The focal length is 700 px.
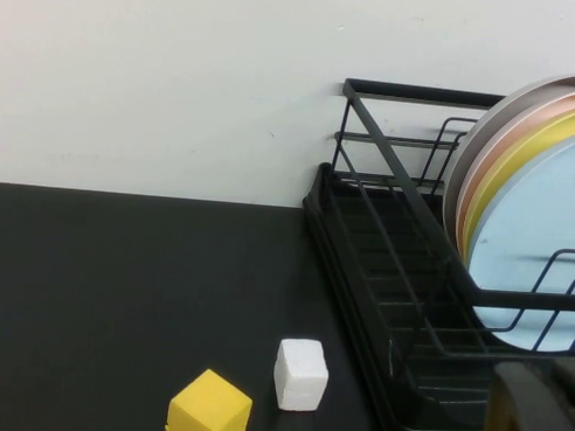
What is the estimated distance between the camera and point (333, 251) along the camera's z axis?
25.24 inches

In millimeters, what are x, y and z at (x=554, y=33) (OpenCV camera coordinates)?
(256, -175, 695)

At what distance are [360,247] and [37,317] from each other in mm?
303

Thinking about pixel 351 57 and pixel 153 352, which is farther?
pixel 351 57

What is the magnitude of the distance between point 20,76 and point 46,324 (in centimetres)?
23.5

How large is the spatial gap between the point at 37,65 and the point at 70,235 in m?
0.151

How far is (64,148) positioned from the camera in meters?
0.661

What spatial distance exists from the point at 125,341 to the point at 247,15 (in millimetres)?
304

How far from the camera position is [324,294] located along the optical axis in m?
0.611

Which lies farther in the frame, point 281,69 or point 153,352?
point 281,69

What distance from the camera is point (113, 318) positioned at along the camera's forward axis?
53.3 centimetres

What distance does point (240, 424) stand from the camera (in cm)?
44.0

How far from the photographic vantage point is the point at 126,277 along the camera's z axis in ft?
1.891

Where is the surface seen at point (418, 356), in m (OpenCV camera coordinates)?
(0.103, 0.111, 0.553)

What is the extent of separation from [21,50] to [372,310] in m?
0.369

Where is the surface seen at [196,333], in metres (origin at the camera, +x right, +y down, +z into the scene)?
(-0.069, 0.091, 0.536)

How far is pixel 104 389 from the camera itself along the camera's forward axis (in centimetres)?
47.2

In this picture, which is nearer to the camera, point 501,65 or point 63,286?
point 63,286

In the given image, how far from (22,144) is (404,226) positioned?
0.382 m

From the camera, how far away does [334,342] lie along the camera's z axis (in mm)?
560

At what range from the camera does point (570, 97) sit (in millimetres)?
566
